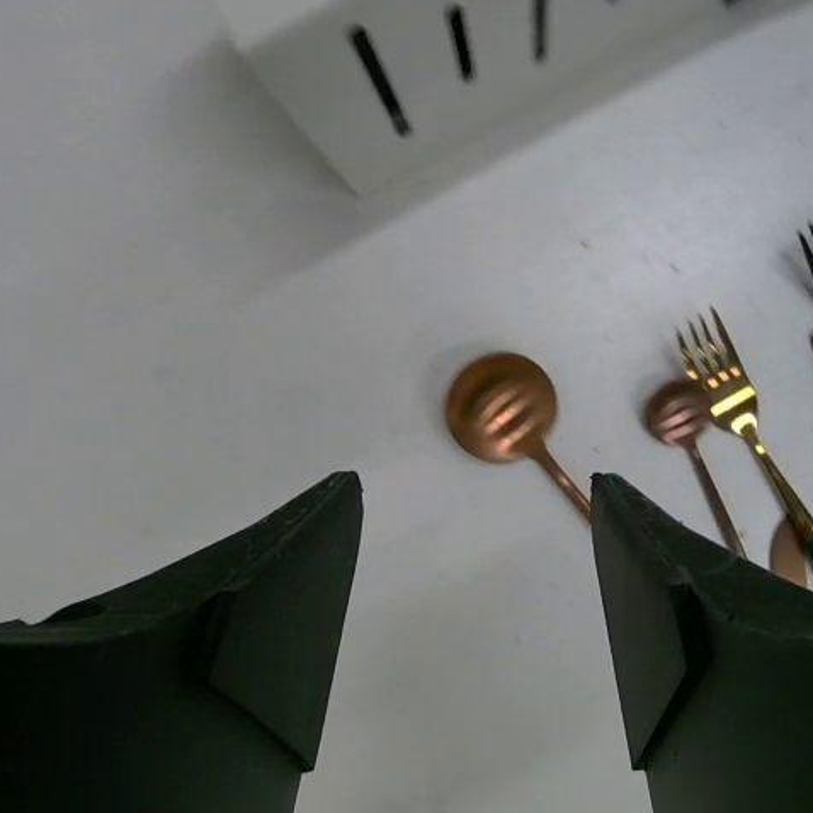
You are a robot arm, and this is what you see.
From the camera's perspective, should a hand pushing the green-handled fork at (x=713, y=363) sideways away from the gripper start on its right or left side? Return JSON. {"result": "left"}
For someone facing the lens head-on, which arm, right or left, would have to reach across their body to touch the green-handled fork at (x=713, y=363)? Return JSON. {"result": "right"}
